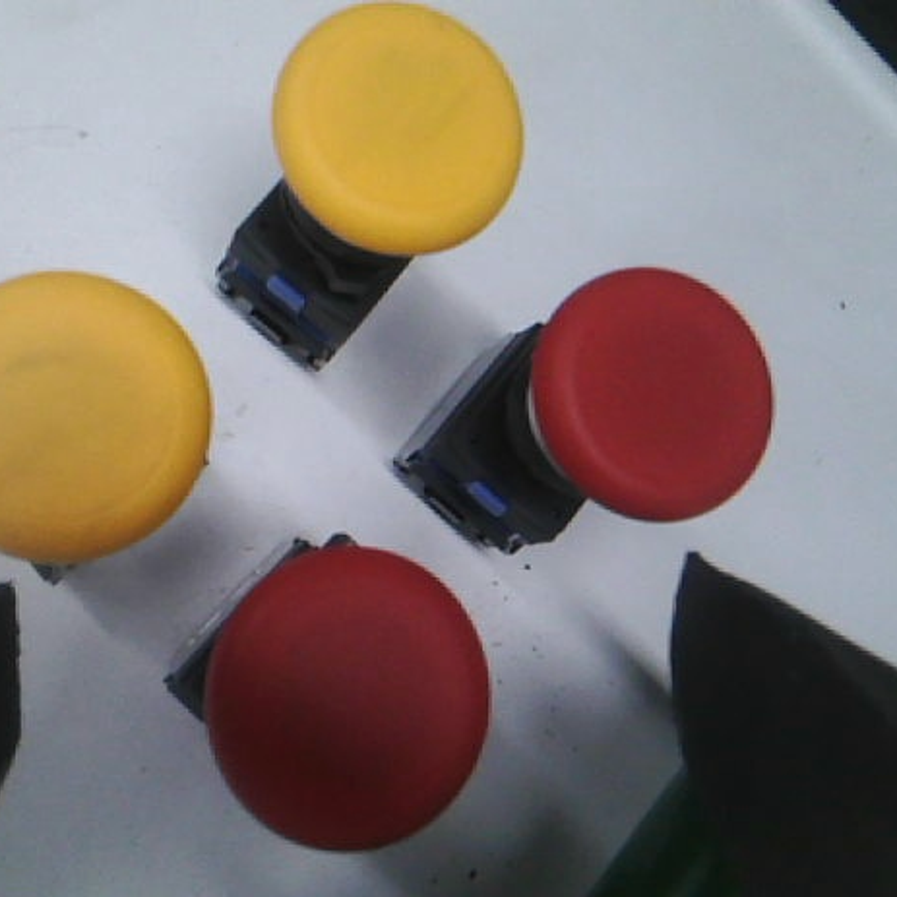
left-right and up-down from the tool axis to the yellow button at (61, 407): Left 4 centimetres and up 3 centimetres.
